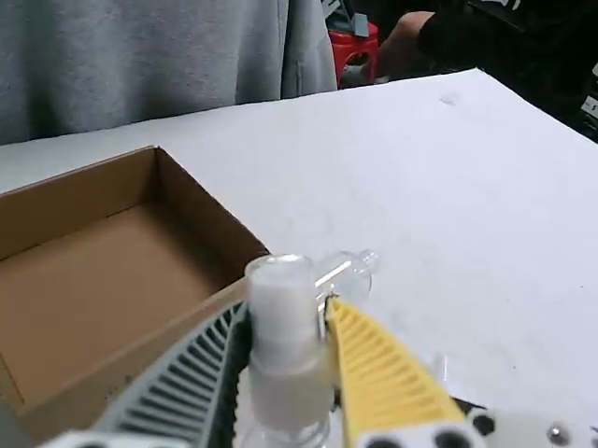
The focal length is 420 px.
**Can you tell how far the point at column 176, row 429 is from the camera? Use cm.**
7.9

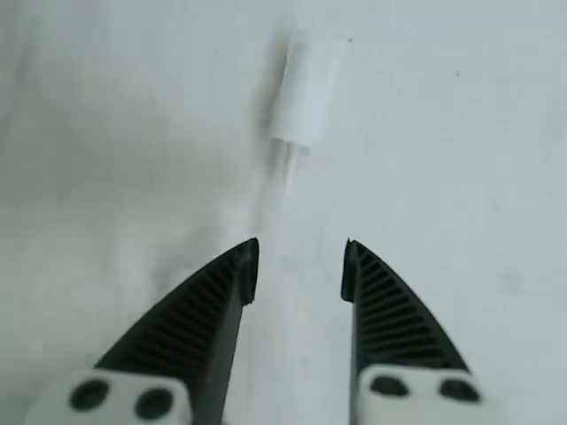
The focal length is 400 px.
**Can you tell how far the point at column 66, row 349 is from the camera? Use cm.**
19.6

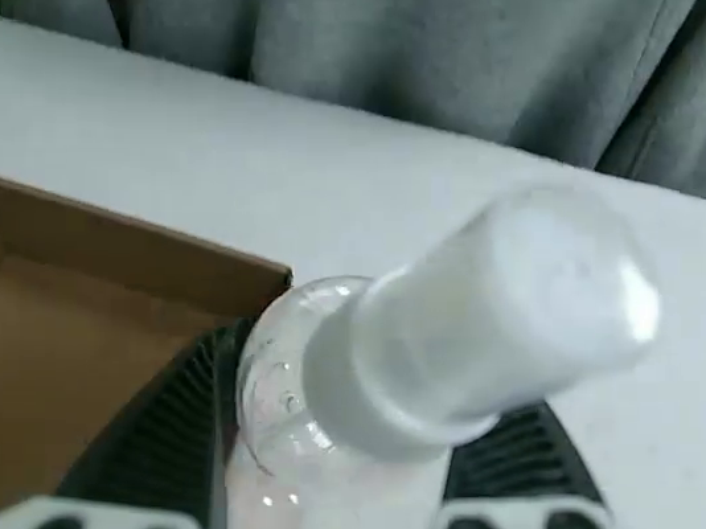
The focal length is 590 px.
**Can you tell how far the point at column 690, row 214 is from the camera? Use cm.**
40.7

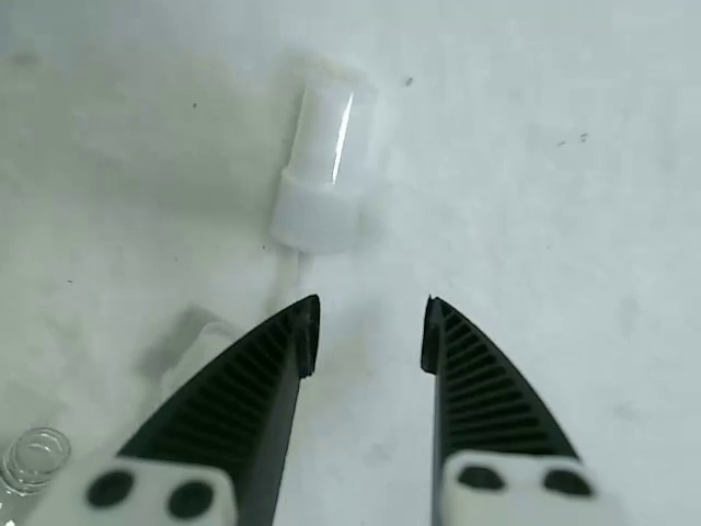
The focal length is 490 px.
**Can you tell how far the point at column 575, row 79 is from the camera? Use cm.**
12.4

